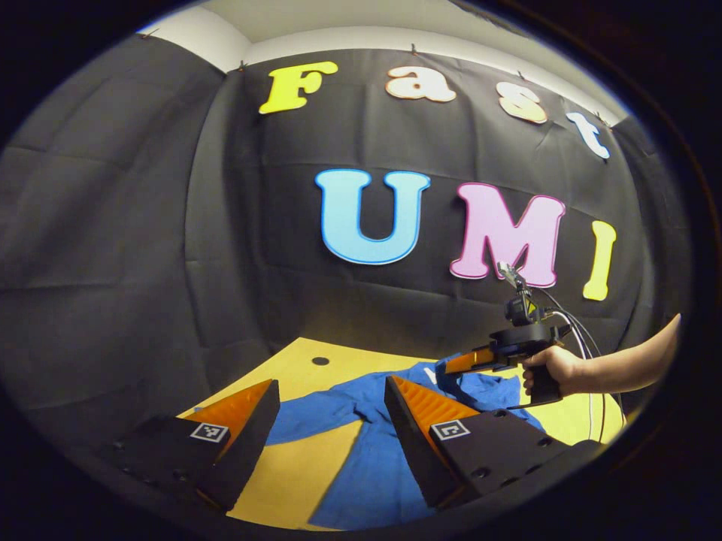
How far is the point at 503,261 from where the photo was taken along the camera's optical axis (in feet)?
2.08

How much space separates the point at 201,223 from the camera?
26.98 inches

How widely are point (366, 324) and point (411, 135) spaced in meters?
0.67

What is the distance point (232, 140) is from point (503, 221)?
3.123 feet

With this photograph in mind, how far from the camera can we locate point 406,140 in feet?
1.98

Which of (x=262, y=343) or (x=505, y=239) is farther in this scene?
(x=262, y=343)

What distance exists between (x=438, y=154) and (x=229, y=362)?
1.09m

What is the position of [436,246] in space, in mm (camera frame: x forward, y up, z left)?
(660, 79, -217)

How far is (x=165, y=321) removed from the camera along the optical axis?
58.0 cm

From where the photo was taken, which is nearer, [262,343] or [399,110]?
[399,110]

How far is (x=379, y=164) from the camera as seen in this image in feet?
2.07

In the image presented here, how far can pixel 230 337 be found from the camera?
0.79m

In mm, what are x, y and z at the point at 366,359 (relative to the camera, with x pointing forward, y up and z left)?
(683, -305, -23)

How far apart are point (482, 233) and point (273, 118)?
791 millimetres

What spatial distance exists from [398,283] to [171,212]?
31.27 inches

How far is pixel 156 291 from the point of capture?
563 millimetres

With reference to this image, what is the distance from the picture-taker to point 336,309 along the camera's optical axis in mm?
749

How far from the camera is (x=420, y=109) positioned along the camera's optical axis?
569mm

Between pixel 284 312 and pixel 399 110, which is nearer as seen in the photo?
pixel 399 110

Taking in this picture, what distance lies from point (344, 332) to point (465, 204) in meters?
0.58

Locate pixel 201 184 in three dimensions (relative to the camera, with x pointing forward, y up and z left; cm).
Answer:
(65.7, 35.5, 54.8)
